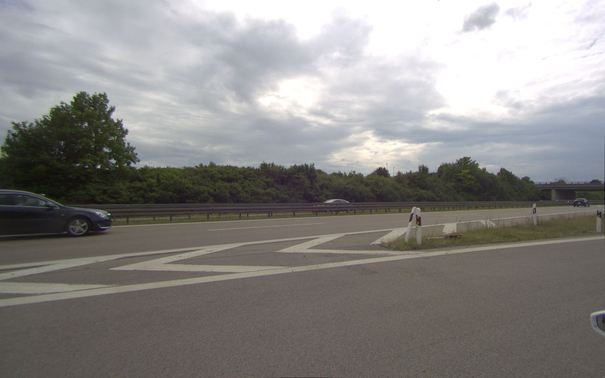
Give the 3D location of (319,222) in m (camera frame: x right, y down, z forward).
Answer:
(0.70, 1.43, 14.60)

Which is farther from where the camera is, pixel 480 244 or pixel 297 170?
pixel 297 170

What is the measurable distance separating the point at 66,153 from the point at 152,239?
2907 centimetres

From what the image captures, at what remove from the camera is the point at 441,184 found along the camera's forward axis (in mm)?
72776

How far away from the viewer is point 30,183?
2845cm

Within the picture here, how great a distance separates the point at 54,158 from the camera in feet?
90.1

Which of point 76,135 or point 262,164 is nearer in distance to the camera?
point 76,135

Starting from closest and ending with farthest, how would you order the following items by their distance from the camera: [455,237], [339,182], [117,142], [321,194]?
1. [455,237]
2. [117,142]
3. [321,194]
4. [339,182]

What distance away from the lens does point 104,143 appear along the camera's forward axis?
101 feet

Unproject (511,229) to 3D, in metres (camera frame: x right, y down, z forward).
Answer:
(7.59, 1.34, 11.41)

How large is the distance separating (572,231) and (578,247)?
4.19 metres

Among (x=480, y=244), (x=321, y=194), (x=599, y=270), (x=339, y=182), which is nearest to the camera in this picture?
(x=599, y=270)

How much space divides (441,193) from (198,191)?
5372 cm

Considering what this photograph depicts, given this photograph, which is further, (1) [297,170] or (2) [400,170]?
(2) [400,170]

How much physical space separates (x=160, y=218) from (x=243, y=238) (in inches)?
320

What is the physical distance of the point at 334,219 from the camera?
16806 millimetres

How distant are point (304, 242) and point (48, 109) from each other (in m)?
33.4

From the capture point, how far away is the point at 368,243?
8.85m

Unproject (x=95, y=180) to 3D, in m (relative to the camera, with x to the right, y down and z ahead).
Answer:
(-21.56, -1.05, 31.87)

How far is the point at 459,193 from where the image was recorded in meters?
75.0

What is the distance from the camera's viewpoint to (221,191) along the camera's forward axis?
36182mm

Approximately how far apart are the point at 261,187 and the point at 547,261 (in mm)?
36606

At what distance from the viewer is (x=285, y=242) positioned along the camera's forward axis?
9.01 meters
